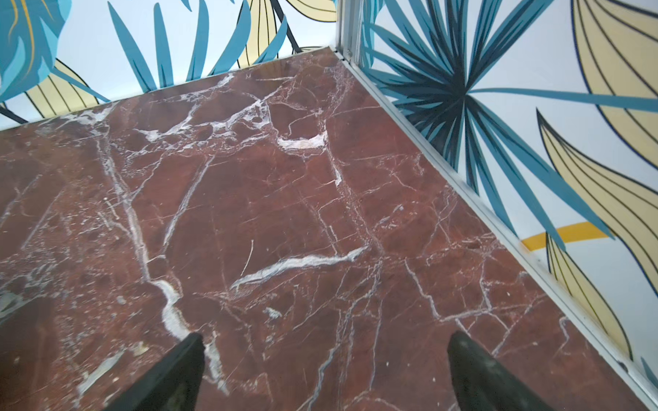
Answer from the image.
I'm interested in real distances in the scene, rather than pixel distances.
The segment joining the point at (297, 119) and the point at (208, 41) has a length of 20.8cm.
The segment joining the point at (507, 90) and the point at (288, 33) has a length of 35.8cm.
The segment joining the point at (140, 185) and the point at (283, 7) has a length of 34.1cm.
